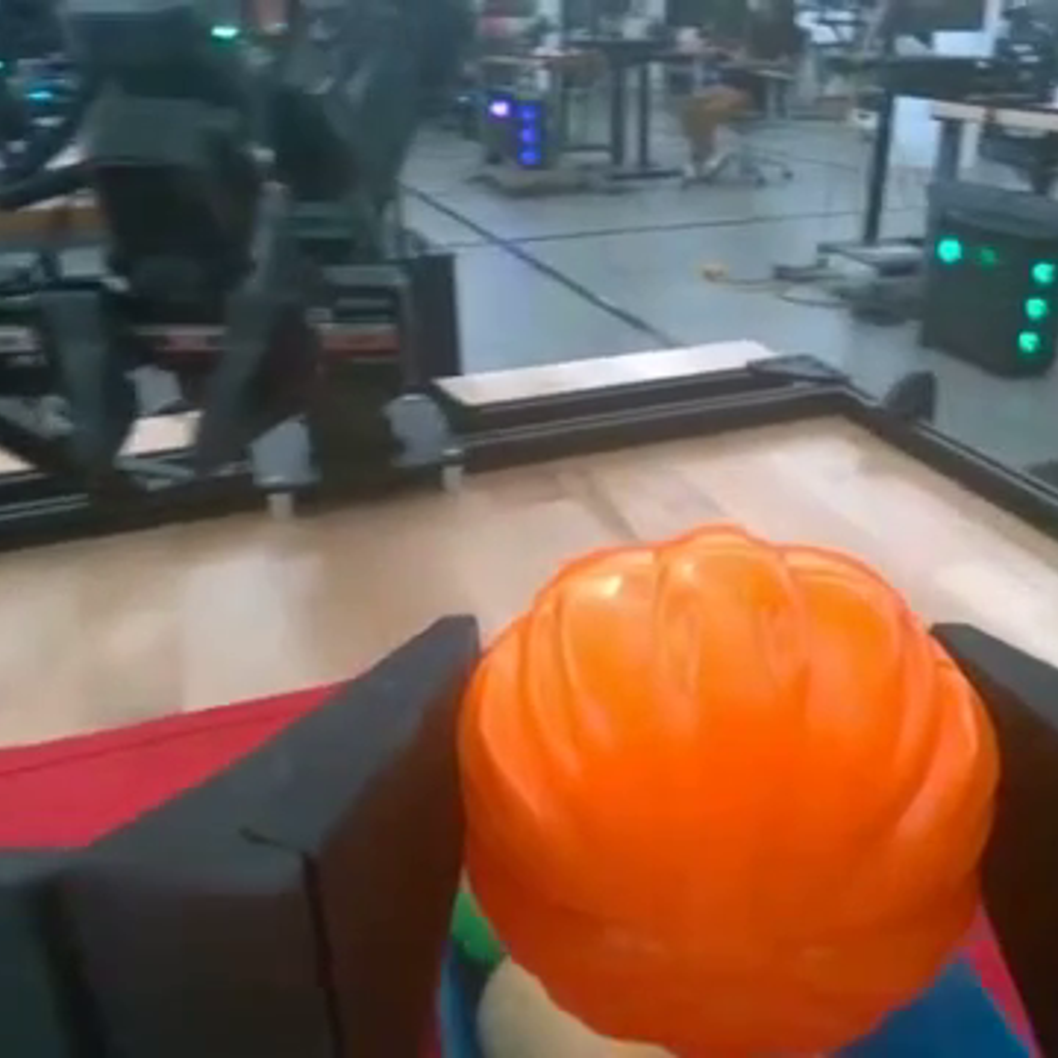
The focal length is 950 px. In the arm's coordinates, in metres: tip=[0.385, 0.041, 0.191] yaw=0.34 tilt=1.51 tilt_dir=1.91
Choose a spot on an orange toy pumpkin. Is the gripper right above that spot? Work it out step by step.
Orange toy pumpkin: pixel (727, 780)
Where the gripper would land: below the image
Offset right in the image ~ -0.001 m
Offset up in the image ~ -0.029 m (measured parallel to the ground, though from here the point appears above the landing spot)
Image right, in the arm's axes = (cos(yaw), sin(yaw)) = (cos(0.34), sin(0.34)) = (0.943, 0.333)
Image up, in the arm's axes = (-sin(yaw), cos(yaw)) = (-0.333, 0.943)
Move = offset right * image right + offset up * image up = -0.001 * (0.943, 0.333) + (-0.029) * (-0.333, 0.943) = (0.009, -0.028) m
New position = tip + move = (0.385, 0.041) + (0.009, -0.028) = (0.394, 0.013) m
Distance to move = sqrt(0.009**2 + (-0.028)**2) = 0.029 m
Lined up (within 0.02 m)? 0.029 >= 0.02, so no
